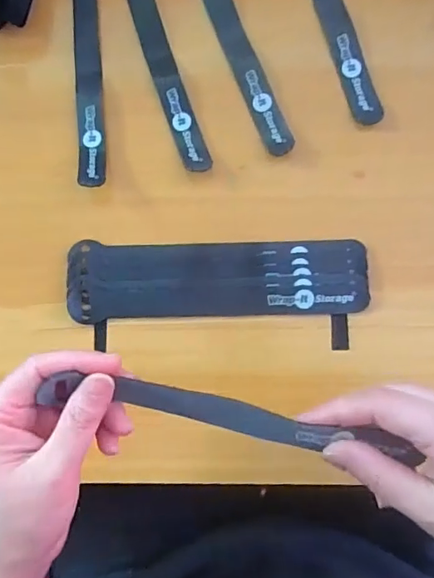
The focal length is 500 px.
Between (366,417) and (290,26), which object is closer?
(366,417)

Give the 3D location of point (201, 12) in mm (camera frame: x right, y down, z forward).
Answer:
(-12, -205, 378)

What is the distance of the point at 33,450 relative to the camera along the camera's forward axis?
241mm

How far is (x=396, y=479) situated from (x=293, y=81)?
0.273 meters

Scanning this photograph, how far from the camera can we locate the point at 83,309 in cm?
33.9

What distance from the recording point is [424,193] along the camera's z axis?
1.173 feet

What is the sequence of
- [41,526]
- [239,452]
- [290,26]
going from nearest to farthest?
[41,526] → [239,452] → [290,26]

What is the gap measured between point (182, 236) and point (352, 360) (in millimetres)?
142

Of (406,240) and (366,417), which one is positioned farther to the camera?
(406,240)

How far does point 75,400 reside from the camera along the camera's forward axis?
0.244 meters

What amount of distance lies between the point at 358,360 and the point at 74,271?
7.89 inches

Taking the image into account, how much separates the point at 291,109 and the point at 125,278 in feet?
0.554

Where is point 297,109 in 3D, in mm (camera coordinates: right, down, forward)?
(56, -128, 366)

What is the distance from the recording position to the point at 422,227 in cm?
35.5

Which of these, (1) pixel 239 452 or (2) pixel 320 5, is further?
(2) pixel 320 5

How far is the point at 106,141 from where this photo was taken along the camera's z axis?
1.185ft

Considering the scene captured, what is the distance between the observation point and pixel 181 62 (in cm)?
37.2

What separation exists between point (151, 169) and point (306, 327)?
0.514ft

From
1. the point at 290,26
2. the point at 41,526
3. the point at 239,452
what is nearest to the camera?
the point at 41,526

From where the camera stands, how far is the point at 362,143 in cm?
36.3

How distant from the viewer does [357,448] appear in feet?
0.820

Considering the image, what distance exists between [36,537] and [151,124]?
27.5cm

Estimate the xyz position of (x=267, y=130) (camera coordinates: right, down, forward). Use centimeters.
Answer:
(3.5, -11.1, 35.8)
